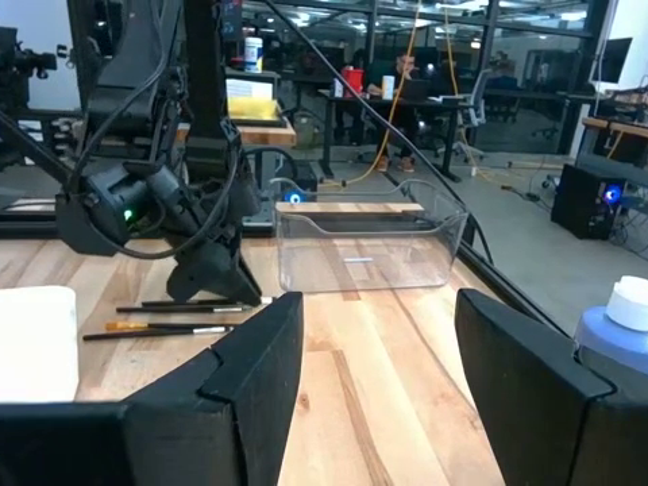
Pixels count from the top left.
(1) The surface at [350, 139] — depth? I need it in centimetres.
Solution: Depth: 473.8 centimetres.
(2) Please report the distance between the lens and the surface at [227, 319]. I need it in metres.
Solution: It's 0.490 metres away.
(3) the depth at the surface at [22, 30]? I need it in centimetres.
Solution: The surface at [22, 30] sits about 167.4 centimetres away.
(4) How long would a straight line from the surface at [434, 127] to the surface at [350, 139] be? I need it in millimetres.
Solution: 899 millimetres
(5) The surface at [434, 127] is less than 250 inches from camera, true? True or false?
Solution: True
